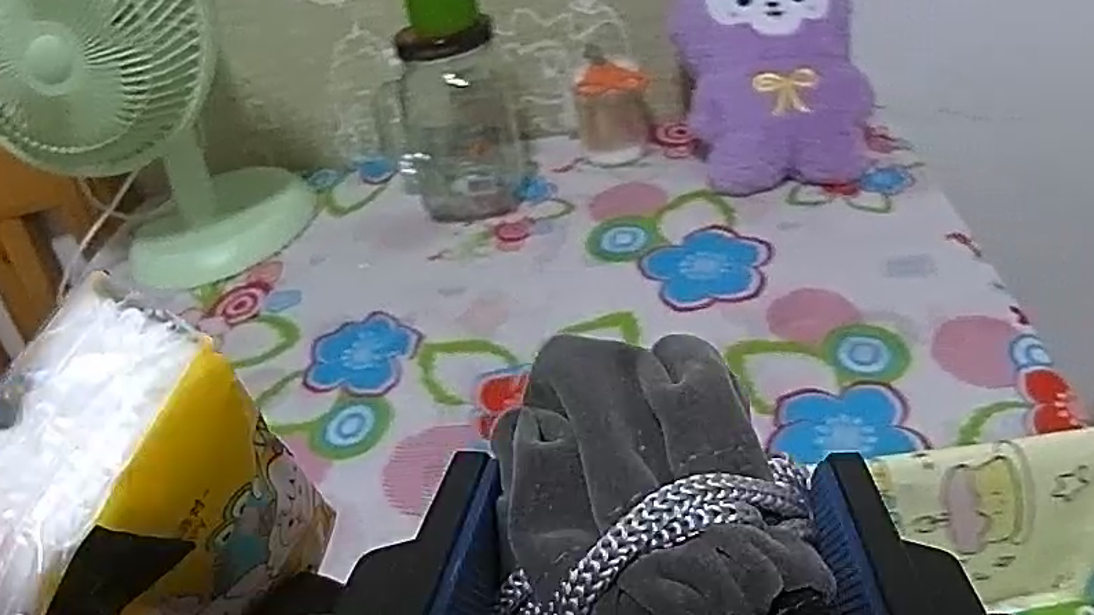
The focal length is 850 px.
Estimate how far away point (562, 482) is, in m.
0.106
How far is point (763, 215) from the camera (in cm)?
57.6
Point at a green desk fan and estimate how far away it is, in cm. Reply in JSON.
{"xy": [79, 28], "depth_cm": 42.4}
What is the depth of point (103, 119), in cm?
46.8
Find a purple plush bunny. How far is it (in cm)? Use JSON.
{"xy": [758, 15], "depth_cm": 58.7}
